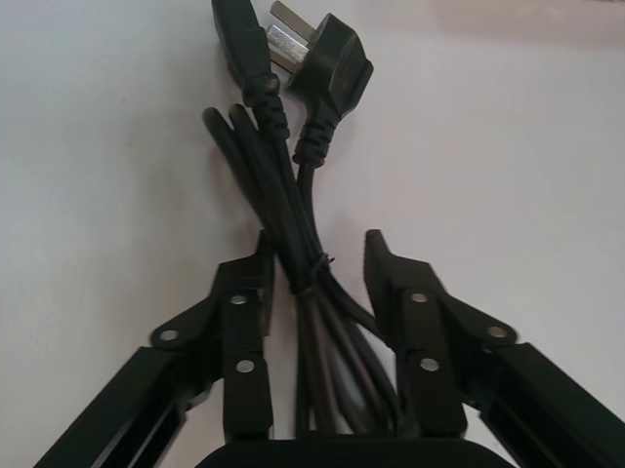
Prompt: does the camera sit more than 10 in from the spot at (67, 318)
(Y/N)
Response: N

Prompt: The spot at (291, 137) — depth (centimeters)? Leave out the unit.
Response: 18.8

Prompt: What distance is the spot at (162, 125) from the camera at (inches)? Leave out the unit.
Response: 6.7

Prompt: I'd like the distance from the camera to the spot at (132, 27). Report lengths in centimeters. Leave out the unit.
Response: 16.9

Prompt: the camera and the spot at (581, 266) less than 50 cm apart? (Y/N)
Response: Y

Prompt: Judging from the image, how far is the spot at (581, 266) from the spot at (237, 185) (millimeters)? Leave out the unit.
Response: 207

